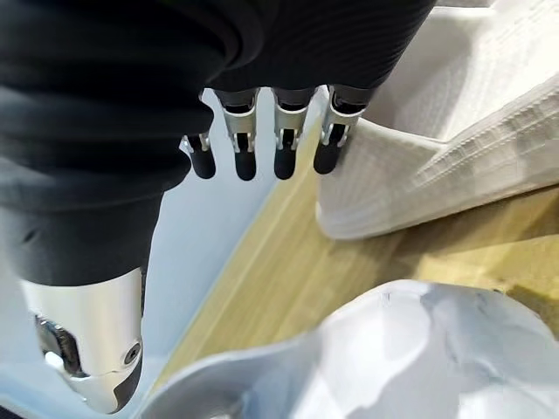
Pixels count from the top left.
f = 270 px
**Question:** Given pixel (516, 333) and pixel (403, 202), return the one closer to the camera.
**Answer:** pixel (516, 333)

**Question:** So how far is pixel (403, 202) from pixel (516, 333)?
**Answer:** 0.072 m

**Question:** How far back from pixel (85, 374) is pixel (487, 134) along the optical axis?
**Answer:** 0.022 m

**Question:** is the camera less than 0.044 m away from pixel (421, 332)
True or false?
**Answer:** false

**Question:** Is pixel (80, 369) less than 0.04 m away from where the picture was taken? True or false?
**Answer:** false

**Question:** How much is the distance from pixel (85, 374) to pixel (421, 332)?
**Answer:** 0.101 m

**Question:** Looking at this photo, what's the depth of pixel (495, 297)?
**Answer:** 0.083 m

